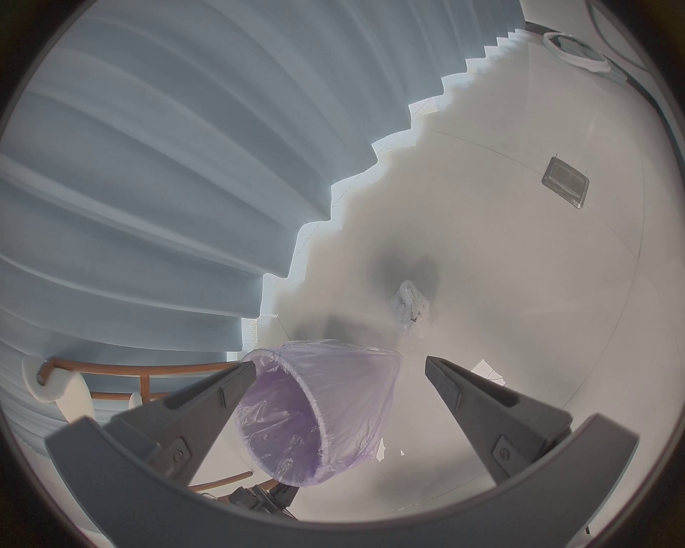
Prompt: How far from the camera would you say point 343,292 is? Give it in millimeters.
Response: 492 millimeters.

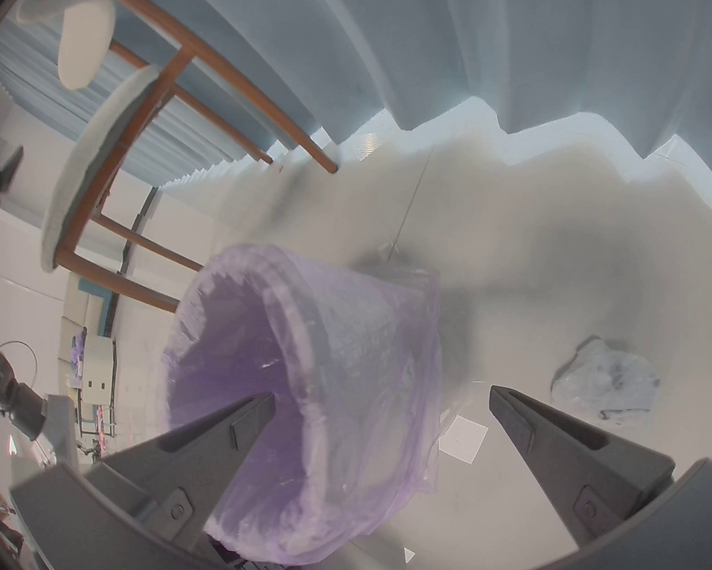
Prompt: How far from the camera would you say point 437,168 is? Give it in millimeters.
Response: 374 millimeters.

